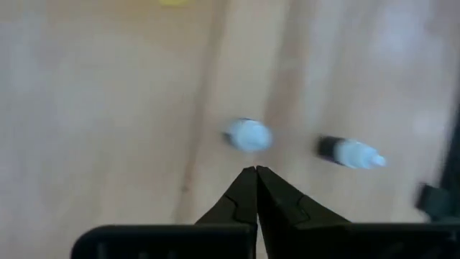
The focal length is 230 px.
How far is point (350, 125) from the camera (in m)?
0.190
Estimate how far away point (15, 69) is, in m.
0.126
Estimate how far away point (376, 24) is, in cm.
18.8
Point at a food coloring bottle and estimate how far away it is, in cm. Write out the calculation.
Pixel: (247, 134)
Edge pixels: (244, 150), (252, 119)
Apparent size = √((252 − 244)² + (150 − 119)²) = 32 px
True size ≈ 1.9 cm
Depth = focal length × true size ÷ apparent size = 230 × 1.9 ÷ 32 = 13.7 cm
